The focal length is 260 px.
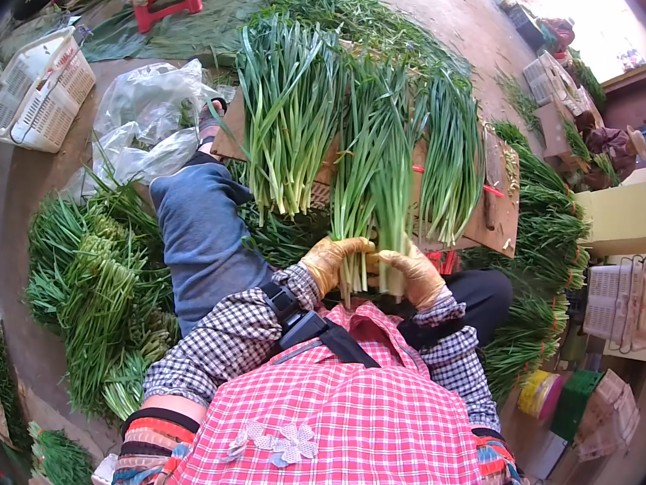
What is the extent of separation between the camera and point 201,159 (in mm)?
513

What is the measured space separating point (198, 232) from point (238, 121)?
21.9cm

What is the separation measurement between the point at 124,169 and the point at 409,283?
771 mm

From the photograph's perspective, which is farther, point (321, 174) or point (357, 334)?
point (321, 174)

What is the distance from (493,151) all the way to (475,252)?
1.788 feet

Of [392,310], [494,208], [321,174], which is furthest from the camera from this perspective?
[392,310]

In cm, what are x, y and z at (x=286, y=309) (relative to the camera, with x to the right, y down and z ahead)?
(-4.9, 8.8, 33.4)

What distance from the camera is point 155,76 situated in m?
0.606

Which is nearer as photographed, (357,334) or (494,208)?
(357,334)

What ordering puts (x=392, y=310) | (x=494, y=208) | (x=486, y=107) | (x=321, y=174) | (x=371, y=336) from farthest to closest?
(x=486, y=107) > (x=392, y=310) > (x=494, y=208) > (x=321, y=174) > (x=371, y=336)

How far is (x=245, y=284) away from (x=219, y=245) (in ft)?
0.226

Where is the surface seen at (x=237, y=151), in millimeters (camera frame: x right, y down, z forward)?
(-145, -156, 408)

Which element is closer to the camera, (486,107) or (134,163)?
(134,163)

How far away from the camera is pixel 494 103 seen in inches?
46.92

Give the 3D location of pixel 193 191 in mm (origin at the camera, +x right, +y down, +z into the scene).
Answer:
(-182, -74, 327)

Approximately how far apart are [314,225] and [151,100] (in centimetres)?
84.4

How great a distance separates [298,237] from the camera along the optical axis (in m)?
0.578

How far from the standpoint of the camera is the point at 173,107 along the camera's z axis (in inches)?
27.03

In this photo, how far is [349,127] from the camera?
0.452 metres

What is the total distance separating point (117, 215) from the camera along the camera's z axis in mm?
590

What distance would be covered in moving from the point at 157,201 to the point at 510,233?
2.696ft

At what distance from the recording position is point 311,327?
333 mm

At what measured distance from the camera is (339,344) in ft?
0.963
